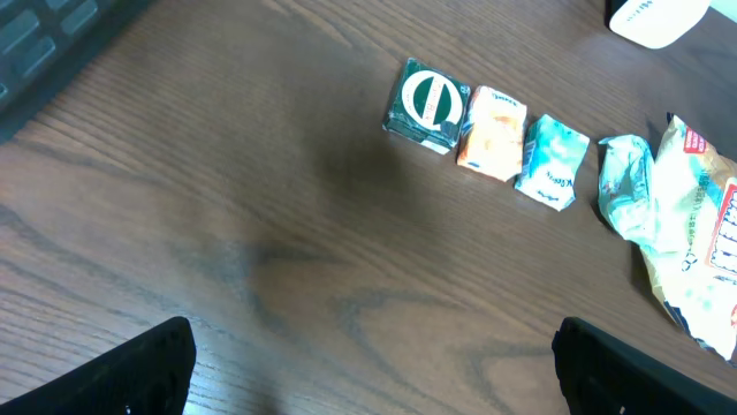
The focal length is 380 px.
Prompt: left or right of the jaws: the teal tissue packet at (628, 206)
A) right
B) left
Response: A

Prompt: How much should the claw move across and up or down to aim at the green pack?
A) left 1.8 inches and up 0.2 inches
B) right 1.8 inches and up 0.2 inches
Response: B

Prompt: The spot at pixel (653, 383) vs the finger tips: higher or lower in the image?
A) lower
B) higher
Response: A

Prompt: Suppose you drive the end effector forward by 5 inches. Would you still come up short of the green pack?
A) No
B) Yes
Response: B

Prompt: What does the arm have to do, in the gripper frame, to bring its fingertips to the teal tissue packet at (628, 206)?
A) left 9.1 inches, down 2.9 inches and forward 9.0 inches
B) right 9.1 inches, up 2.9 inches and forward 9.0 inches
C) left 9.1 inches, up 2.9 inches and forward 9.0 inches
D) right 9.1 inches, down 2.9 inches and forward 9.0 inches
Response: D

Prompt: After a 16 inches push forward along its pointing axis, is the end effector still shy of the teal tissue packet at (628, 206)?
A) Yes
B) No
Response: B

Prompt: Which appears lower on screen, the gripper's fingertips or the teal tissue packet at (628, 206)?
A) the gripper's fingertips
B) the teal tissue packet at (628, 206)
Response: A

